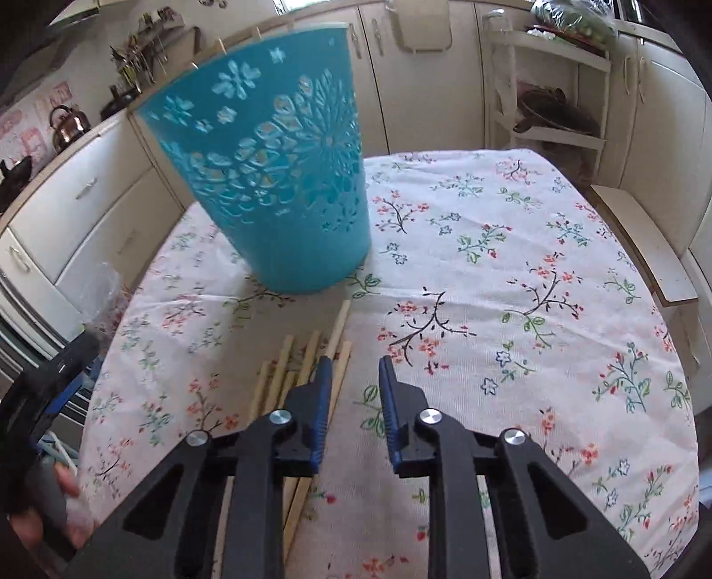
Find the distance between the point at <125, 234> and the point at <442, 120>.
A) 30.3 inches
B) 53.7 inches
B) 53.7 inches
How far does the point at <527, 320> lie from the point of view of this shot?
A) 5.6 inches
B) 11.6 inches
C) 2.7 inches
A) 5.6 inches
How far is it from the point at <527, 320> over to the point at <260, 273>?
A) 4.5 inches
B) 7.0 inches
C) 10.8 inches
B) 7.0 inches
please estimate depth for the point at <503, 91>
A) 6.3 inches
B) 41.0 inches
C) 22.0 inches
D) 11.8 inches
C) 22.0 inches
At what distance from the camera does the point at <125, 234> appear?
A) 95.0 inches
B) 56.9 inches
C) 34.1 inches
C) 34.1 inches
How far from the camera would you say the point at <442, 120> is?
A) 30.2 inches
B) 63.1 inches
A) 30.2 inches
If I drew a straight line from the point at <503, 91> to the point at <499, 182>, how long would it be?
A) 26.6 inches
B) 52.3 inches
A) 26.6 inches
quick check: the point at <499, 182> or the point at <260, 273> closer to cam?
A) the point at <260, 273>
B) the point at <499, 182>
A) the point at <260, 273>
